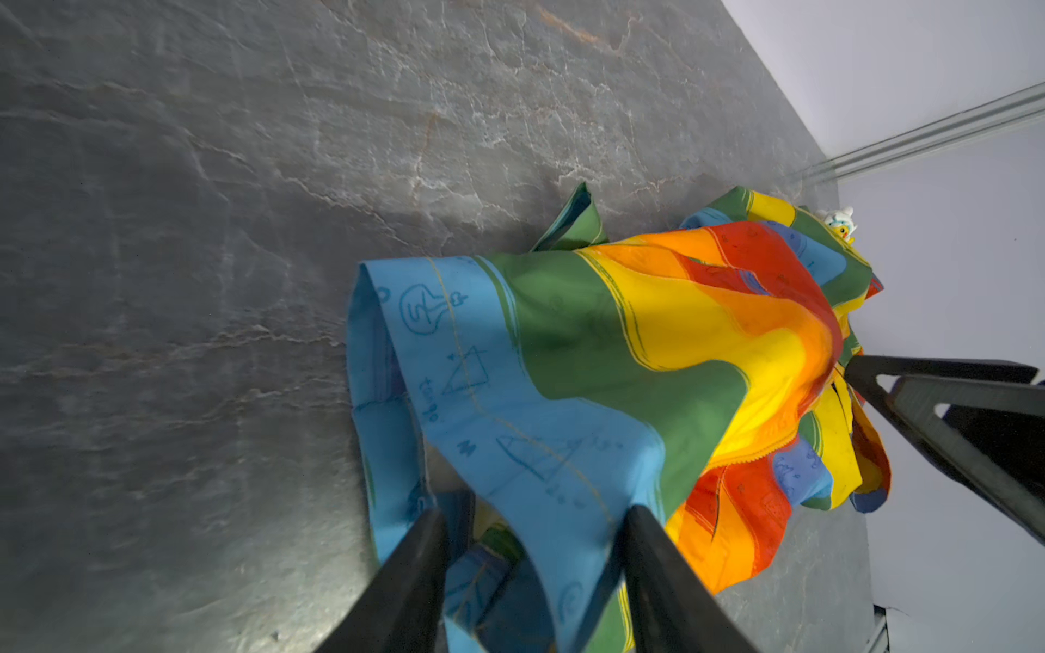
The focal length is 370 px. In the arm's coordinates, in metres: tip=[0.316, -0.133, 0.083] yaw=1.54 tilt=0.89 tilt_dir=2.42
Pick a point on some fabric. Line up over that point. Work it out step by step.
Fabric: at (647, 363)
Going straight down, the gripper lands at: (525, 534)
Gap right in the image ~ 0.072 m
Gap up in the image ~ 0.044 m
Image right, in the arm's axes = (cos(yaw), sin(yaw)) = (cos(1.54), sin(1.54)) = (0.031, 1.000)
Image up, in the arm's axes = (-sin(yaw), cos(yaw)) = (-1.000, 0.031)
Move = gap right * image right + gap up * image up = 0.072 * (0.031, 1.000) + 0.044 * (-1.000, 0.031) = (-0.042, 0.073) m
Goal = tip + move = (0.316, -0.133) + (-0.042, 0.073) = (0.274, -0.060) m
Length of the move = sqrt((-0.042)**2 + 0.073**2) = 0.084 m
Lined up to begin with (within 0.02 m)? 0.084 >= 0.02, so no
